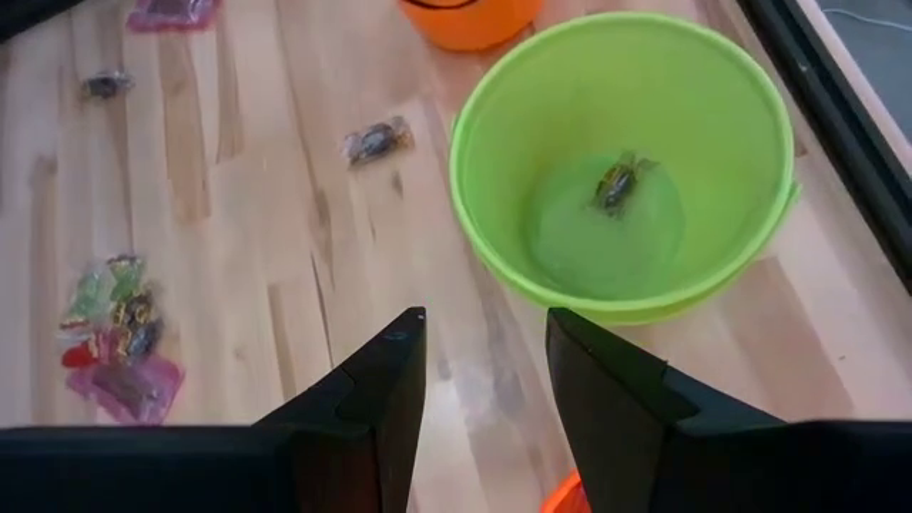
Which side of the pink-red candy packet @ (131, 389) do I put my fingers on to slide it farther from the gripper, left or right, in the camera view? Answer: right
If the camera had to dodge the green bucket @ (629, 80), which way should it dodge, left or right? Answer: left
